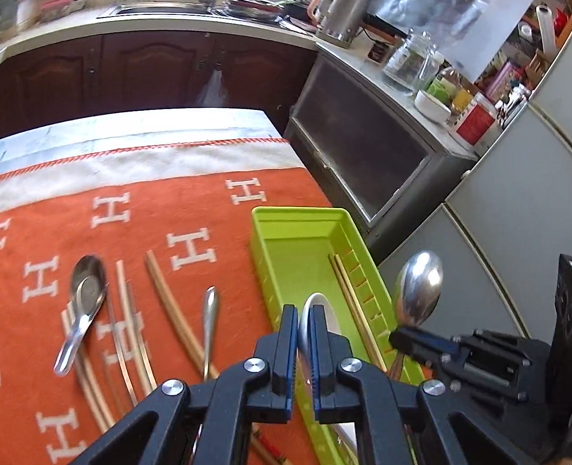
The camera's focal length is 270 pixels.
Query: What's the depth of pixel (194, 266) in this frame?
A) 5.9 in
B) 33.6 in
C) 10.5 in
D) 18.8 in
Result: C
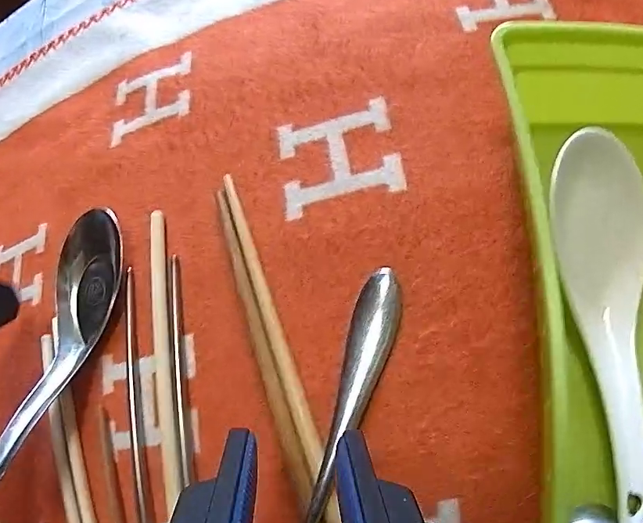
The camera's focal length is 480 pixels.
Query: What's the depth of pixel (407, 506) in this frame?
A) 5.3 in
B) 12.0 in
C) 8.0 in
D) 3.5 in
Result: D
